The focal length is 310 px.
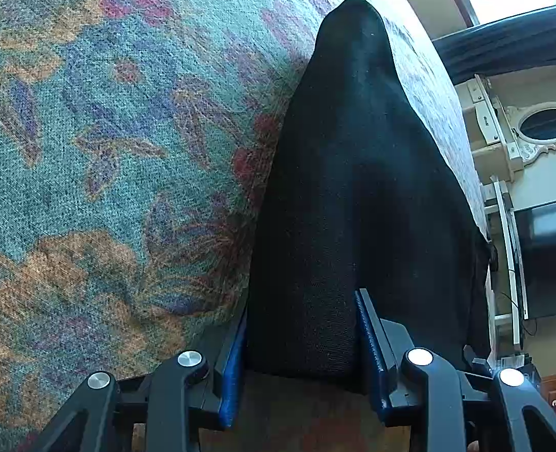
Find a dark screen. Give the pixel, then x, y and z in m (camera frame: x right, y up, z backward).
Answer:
(554, 257), at (1.731, -0.207, -1.411)

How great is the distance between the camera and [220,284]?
4.85 inches

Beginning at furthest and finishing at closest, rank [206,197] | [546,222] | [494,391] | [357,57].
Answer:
[546,222], [357,57], [206,197], [494,391]

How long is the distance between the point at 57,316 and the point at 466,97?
317.5 cm

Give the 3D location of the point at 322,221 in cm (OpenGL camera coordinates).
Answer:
(1.6, 0.1, -11.3)

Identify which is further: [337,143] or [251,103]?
[251,103]

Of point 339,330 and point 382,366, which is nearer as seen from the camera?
point 382,366

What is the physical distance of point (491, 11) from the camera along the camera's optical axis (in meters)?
2.050

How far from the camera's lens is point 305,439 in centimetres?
15.3

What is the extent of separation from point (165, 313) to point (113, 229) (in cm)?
3.4

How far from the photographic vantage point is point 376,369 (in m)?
0.077

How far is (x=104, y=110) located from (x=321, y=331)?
0.357 ft

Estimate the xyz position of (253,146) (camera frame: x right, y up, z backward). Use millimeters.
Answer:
(-13, 40, -154)

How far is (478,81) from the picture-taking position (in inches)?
92.74

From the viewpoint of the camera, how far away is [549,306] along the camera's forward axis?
128.5 centimetres

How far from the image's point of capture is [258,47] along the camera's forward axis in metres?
0.178

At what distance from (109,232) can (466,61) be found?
3.377 m

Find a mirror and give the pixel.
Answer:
(549,124)

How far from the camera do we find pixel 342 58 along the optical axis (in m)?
0.153

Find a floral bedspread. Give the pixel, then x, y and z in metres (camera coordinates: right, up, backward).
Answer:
(64, 124), at (-0.074, 0.034, -0.085)
